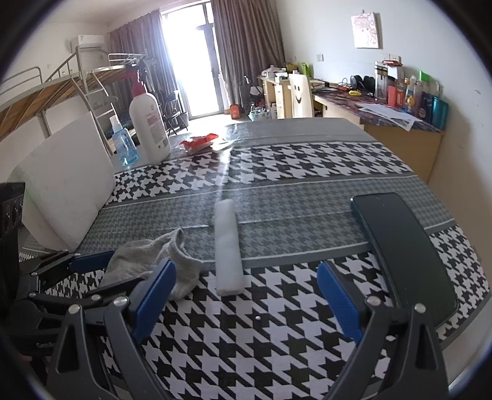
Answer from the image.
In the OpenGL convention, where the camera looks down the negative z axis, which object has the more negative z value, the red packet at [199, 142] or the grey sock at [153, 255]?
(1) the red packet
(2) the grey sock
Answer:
1
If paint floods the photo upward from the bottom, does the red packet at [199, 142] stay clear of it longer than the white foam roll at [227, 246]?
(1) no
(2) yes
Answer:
2
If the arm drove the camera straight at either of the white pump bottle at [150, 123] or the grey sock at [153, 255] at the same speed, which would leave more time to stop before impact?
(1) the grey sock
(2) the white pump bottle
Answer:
2
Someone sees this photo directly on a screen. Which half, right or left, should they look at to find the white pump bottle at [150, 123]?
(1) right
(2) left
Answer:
2
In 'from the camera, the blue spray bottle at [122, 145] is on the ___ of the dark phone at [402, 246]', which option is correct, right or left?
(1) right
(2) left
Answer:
2
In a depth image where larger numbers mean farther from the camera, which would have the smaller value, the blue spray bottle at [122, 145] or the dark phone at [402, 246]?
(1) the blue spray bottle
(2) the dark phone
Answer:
2
